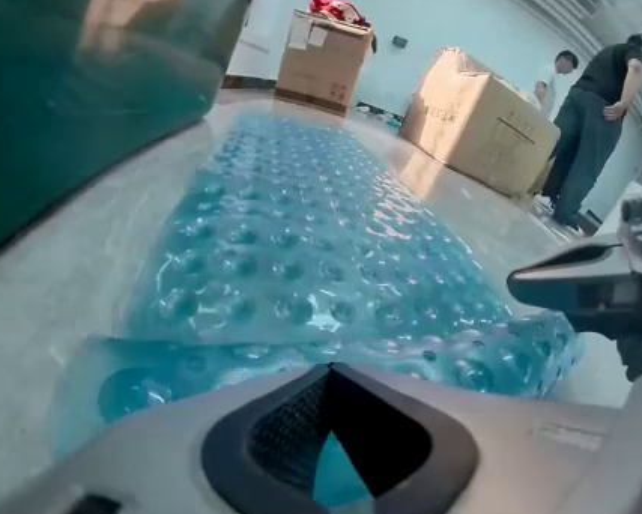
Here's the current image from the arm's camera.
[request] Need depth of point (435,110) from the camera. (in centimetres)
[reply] Close to 102.0 centimetres.
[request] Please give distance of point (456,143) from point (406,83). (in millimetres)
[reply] Roughly 2558 millimetres in a straight line.
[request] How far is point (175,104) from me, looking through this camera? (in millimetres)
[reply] 323 millimetres from the camera.
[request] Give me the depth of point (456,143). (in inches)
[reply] That's 33.7 inches.
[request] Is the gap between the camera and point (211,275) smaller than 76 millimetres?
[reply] No.
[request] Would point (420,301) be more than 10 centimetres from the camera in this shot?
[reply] Yes.
